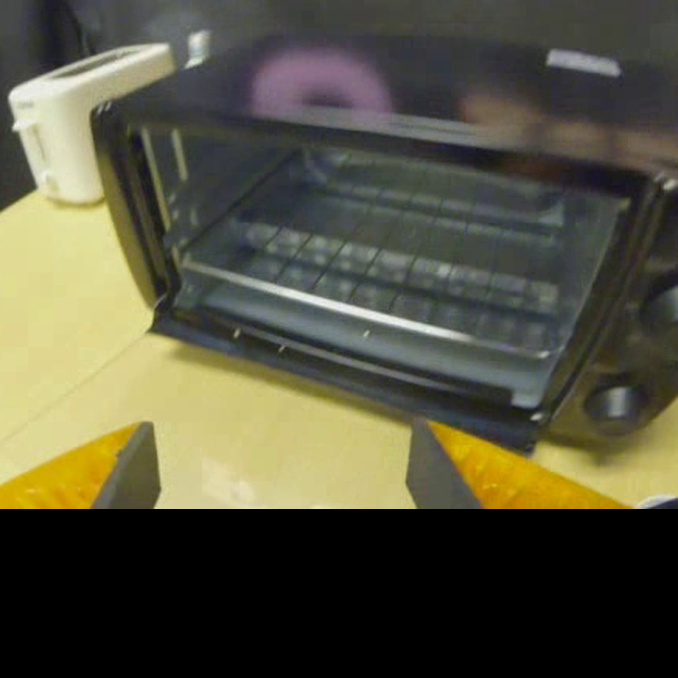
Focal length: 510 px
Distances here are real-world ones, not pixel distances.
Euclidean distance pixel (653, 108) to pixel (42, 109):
54.3 cm
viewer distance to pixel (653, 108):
21.4 cm
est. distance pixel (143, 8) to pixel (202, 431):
79.6 cm
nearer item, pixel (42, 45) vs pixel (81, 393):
pixel (81, 393)
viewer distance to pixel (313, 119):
20.5 cm
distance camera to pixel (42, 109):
45.7 cm
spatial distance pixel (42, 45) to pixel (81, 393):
69.4 cm
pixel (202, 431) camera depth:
27.9 cm
